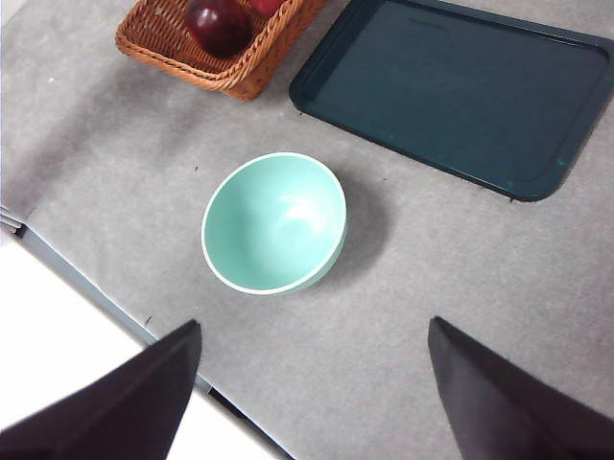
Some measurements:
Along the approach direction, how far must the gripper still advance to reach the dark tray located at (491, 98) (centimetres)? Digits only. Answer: 29.0
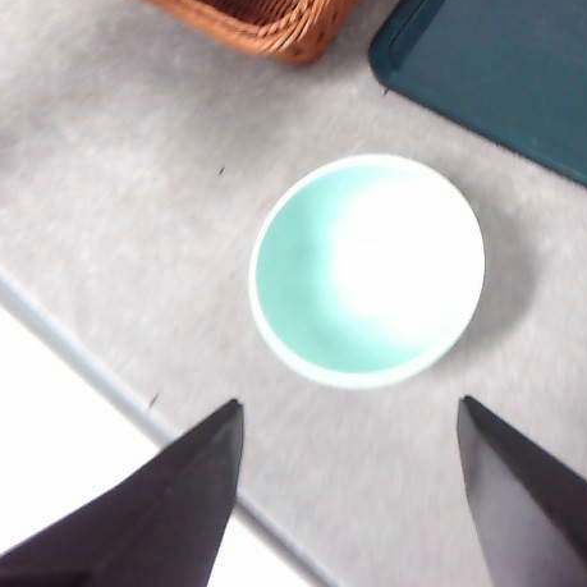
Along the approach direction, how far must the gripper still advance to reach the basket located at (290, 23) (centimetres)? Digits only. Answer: 26.0
